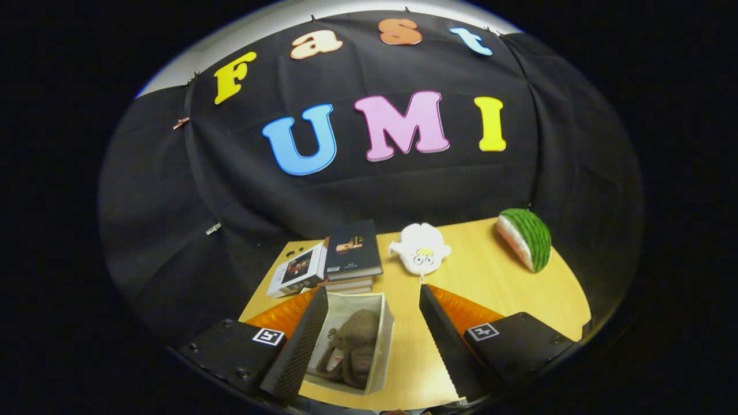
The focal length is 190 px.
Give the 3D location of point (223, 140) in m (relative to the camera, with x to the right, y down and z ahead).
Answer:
(-0.783, -0.448, 0.676)

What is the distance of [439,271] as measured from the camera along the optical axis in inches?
22.12

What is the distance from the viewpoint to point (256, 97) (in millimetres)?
592

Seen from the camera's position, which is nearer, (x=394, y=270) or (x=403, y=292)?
(x=403, y=292)

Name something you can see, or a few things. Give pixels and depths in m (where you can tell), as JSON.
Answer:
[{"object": "white plush toy", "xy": [421, 248], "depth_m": 0.542}, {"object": "storage box", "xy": [384, 329]}, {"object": "white-covered book", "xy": [297, 271], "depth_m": 0.560}, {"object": "watermelon-slice plush", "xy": [526, 237], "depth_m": 0.440}]

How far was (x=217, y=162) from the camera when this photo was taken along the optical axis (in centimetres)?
72.4

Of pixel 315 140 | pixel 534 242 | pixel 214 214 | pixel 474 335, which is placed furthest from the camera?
pixel 214 214

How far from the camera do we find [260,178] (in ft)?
2.58

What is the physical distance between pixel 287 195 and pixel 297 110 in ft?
1.49

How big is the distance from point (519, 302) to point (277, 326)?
0.57 meters

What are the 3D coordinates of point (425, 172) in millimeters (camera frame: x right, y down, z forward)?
(224, -213, 776)

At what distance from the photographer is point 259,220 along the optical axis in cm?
90.7

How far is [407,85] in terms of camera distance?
589mm

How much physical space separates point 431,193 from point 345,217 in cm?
41.9

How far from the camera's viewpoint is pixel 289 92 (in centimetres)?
59.6

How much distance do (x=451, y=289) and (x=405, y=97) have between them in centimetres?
81.4

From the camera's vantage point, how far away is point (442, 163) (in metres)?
0.76

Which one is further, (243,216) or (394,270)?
(243,216)
